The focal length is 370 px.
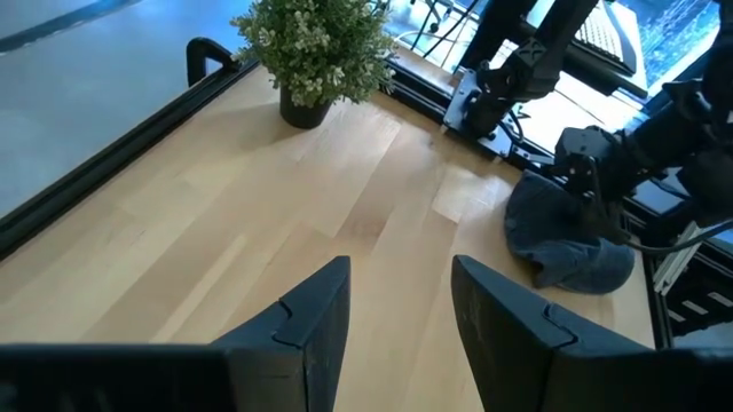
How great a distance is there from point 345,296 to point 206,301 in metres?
0.316

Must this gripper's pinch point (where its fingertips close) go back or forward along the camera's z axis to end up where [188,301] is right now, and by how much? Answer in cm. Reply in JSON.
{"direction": "forward", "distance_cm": 24.5}

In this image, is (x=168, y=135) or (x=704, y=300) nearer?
(x=168, y=135)

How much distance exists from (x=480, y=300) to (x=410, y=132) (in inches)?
21.92

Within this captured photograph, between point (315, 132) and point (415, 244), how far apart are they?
0.719ft

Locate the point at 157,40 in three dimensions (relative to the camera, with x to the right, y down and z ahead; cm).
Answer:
(-107.6, -85.7, 185.9)

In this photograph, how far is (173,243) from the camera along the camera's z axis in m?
0.381

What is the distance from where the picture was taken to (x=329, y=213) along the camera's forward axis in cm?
46.9

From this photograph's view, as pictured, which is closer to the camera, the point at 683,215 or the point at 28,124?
the point at 683,215

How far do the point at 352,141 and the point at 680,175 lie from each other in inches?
15.95

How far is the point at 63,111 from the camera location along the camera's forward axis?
4.745 ft

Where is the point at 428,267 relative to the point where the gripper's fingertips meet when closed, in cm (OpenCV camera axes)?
(6.5, 5.4, 36.3)

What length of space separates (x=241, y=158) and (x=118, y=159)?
0.431 feet

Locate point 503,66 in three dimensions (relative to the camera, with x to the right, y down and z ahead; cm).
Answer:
(20.5, -21.9, 56.6)

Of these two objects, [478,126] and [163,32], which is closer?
[478,126]

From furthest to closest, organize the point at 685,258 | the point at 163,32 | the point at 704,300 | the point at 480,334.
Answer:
the point at 163,32 > the point at 704,300 > the point at 685,258 > the point at 480,334

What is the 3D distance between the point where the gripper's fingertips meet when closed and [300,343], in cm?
5.6

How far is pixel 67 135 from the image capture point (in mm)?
1392

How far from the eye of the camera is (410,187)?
544 mm

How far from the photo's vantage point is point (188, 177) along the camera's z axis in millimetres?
431

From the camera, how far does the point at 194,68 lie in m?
0.542

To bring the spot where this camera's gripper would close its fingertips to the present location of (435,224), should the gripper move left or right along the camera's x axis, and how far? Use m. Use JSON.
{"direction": "right", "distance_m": 0.082}

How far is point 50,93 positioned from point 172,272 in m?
1.642

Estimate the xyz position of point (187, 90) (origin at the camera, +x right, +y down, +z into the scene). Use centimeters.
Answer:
(-24.2, -15.8, 48.9)

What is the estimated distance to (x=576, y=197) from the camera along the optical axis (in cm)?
51.2

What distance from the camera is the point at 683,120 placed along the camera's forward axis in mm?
390

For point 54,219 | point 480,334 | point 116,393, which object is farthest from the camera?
point 54,219
